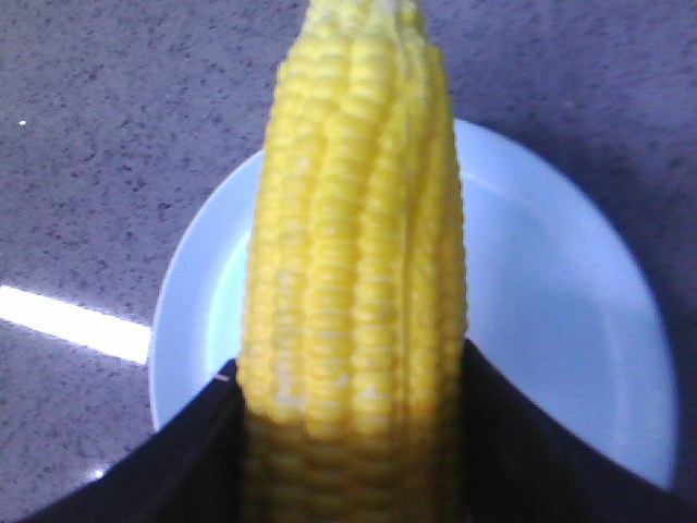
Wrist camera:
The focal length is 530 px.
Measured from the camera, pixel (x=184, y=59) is 0.267 m away.
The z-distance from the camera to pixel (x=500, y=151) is 0.177 m.
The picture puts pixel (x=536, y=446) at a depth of 0.077 m.
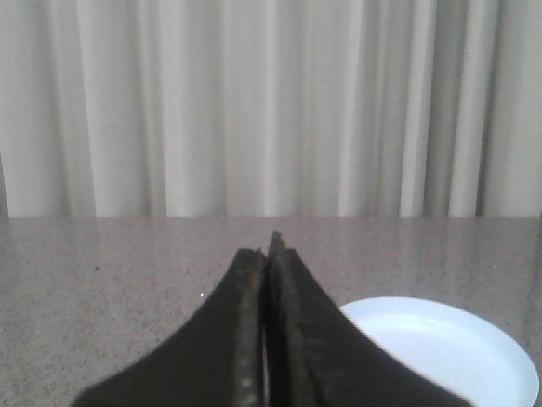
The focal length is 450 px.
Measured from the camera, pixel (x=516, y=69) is 0.748 m away.
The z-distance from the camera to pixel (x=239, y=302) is 0.091 m.
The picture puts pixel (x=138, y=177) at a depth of 0.814 m.
